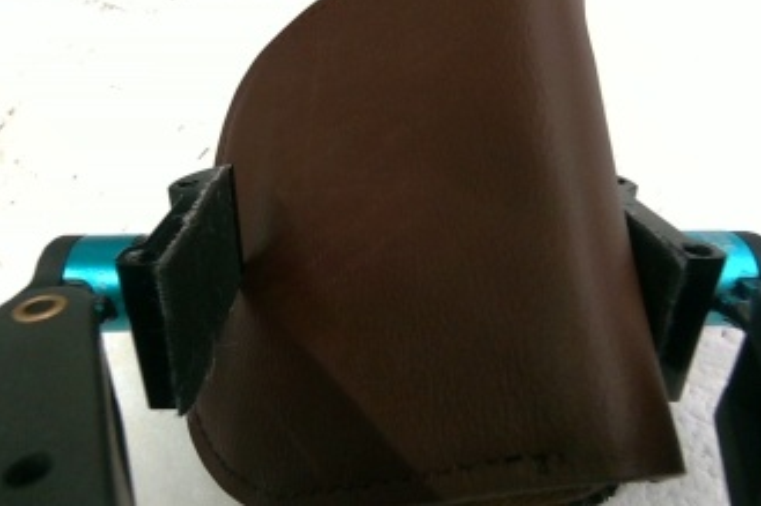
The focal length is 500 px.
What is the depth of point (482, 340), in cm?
7.9
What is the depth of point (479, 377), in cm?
7.7
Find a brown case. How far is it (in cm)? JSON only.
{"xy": [433, 375], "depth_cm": 8.0}
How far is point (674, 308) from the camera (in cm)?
7.4
